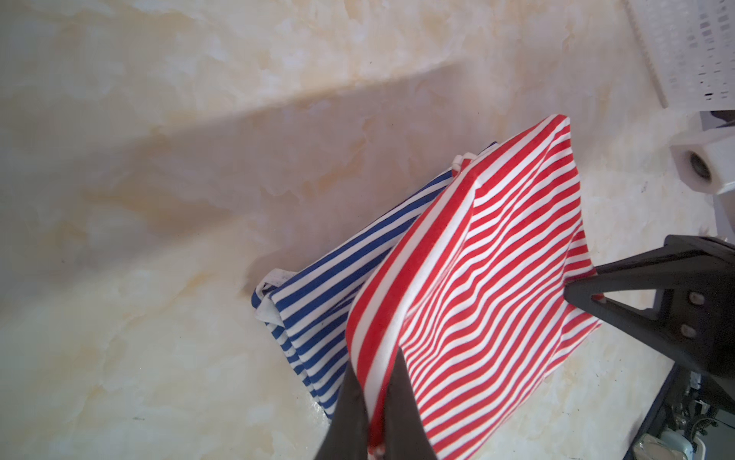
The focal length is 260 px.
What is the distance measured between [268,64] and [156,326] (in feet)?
0.505

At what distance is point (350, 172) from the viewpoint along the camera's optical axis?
0.184 metres

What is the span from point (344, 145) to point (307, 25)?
0.249ft

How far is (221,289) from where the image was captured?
150 millimetres

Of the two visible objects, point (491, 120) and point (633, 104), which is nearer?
point (491, 120)

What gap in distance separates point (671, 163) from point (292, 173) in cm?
60.2

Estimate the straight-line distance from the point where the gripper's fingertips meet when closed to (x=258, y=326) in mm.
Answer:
94

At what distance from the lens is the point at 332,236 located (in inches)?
7.01

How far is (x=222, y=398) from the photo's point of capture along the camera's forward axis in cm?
15.0

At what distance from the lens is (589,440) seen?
1.036 feet

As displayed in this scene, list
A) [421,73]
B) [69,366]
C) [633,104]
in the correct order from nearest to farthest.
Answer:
[69,366] < [421,73] < [633,104]

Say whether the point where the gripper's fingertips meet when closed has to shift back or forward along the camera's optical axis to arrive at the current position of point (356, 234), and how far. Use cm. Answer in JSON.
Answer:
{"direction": "forward", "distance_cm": 8.6}

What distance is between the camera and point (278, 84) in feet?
0.536

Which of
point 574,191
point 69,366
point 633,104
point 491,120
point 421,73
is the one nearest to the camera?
point 69,366

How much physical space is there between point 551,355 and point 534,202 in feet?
0.367

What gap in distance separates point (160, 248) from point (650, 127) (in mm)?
607

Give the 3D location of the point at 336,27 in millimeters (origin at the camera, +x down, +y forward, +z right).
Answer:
(-127, 179, -24)

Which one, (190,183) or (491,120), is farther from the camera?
(491,120)

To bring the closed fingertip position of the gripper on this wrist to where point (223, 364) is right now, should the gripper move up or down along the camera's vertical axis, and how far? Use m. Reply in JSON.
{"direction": "down", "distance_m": 0.027}

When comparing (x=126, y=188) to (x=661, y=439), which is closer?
(x=126, y=188)

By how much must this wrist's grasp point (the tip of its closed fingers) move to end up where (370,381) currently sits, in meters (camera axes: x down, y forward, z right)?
(-0.009, -0.021, 0.001)

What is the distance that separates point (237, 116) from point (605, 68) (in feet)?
1.445

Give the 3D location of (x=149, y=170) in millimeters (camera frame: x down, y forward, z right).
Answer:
(-25, 136, -117)

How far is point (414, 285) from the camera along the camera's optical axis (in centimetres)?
8.6

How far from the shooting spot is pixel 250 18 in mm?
156

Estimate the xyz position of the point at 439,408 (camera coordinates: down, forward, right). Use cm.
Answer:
(10.7, 15.8, 4.3)

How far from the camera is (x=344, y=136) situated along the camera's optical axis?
7.15 inches
